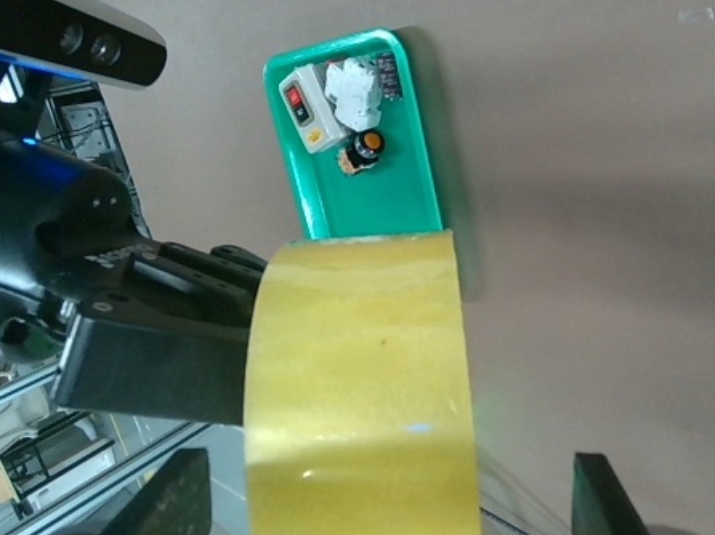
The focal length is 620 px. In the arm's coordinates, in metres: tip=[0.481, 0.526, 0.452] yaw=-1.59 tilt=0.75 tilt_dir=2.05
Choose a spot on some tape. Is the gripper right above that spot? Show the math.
Tape: pixel (363, 415)
Spot straight below the gripper: (397, 466)
Error right in the image ≈ -0.001 m
Error up in the image ≈ 0.024 m
Image right, in the arm's axes = (cos(yaw), sin(yaw)) = (cos(-1.59), sin(-1.59)) = (-0.019, -1.000)
Image up, in the arm's axes = (-sin(yaw), cos(yaw)) = (1.000, -0.019)
Move = error right · image right + error up · image up = -0.001 · (-0.019, -1.000) + 0.024 · (1.000, -0.019) = (0.024, 0.001) m
New position = tip + move = (0.481, 0.526) + (0.024, 0.001) = (0.505, 0.527) m
Length of the move = √(0.024² + 0.001²) = 0.024 m
Lined up (within 0.02 m)? 0.024 ≥ 0.02, so no
